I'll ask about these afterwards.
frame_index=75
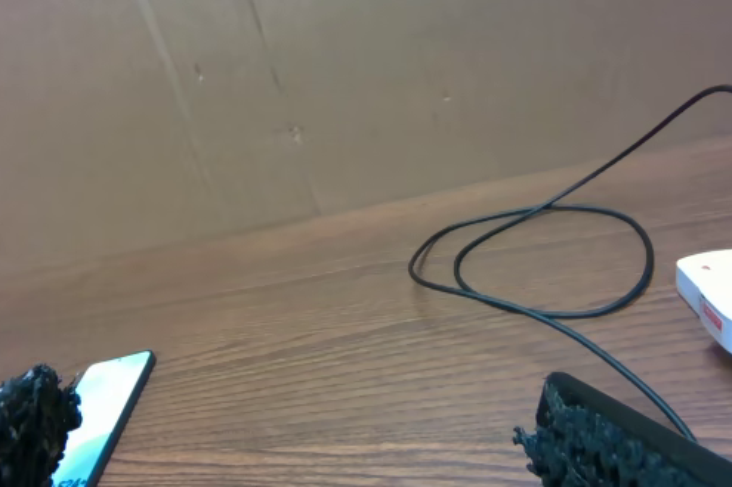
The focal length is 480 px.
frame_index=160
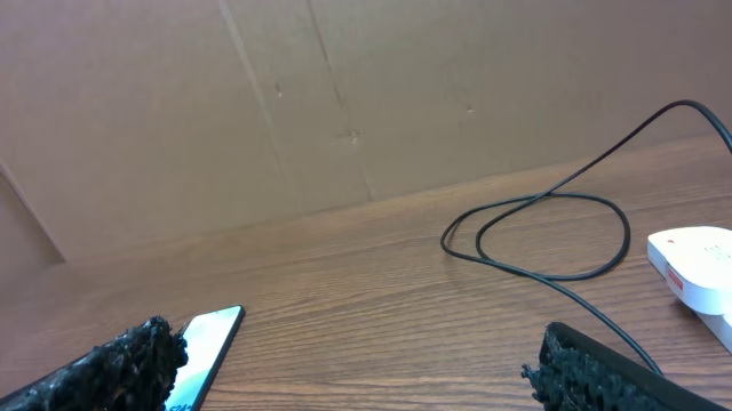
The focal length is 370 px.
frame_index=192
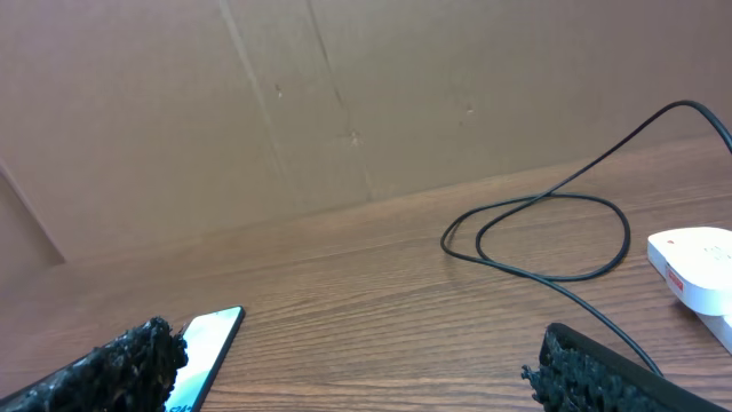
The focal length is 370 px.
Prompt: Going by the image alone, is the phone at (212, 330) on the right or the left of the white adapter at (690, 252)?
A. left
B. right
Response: A

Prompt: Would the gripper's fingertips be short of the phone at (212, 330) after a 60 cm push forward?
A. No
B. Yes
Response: A

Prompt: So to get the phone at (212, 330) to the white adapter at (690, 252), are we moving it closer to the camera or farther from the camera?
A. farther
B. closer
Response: B

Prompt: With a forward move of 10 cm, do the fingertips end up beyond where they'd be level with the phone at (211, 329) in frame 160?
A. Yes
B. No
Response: B

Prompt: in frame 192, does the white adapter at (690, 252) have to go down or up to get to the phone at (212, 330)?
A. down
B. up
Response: A

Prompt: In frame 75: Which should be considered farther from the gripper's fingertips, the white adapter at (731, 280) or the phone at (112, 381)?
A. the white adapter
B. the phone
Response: B

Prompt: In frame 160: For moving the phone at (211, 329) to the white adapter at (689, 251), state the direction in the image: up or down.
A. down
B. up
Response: B

